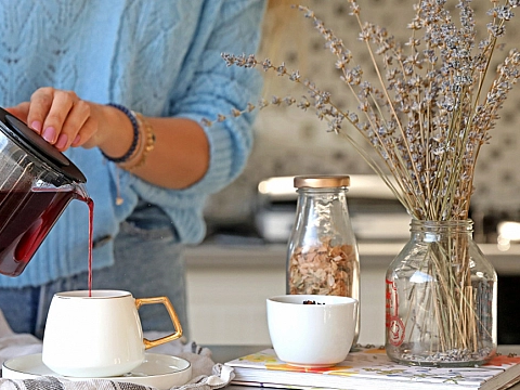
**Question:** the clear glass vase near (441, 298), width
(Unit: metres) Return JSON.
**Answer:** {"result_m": 0.10}

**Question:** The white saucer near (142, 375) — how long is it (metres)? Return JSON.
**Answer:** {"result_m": 0.18}

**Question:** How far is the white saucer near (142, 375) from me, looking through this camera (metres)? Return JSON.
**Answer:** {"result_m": 1.31}

